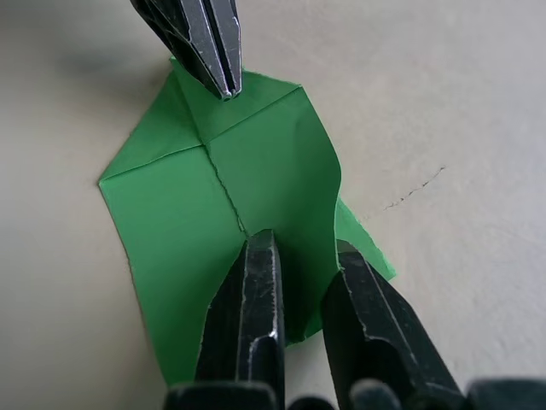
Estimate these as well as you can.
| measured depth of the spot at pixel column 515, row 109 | 0.13 meters |
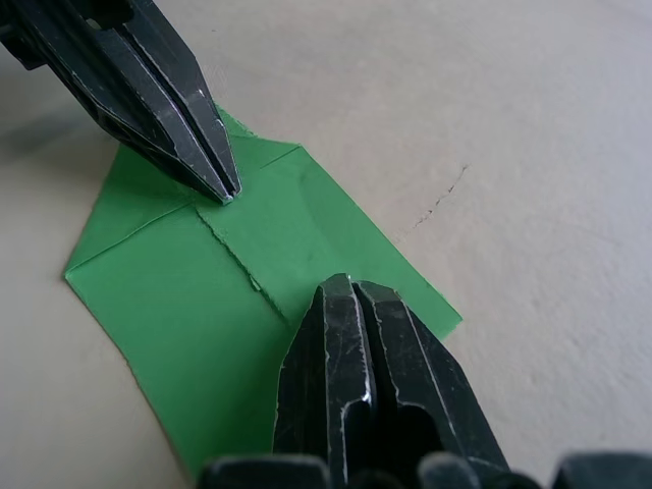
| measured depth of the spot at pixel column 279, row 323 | 0.10 meters |
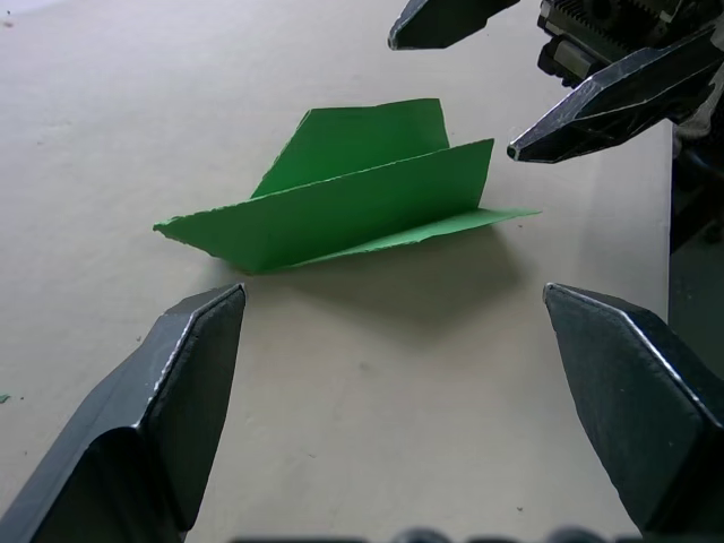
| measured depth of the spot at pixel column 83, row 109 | 0.18 meters |
